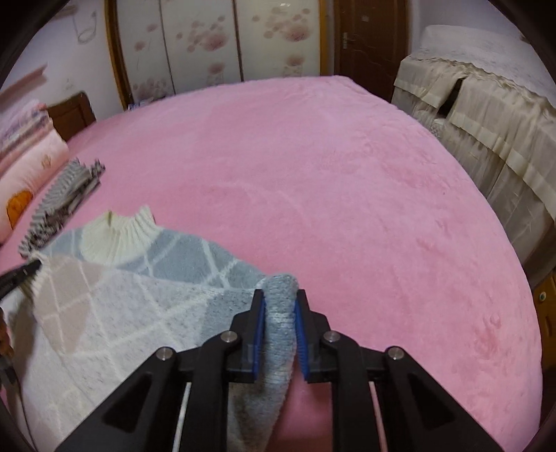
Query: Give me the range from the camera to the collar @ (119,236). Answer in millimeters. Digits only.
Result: 220
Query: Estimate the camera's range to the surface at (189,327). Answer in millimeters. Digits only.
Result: 141
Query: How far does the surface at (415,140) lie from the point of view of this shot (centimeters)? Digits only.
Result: 32.1
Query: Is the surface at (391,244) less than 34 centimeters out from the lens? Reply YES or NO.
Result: YES
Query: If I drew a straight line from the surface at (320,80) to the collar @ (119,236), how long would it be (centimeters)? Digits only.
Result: 114.9
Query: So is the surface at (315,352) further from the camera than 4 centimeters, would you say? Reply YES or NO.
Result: YES
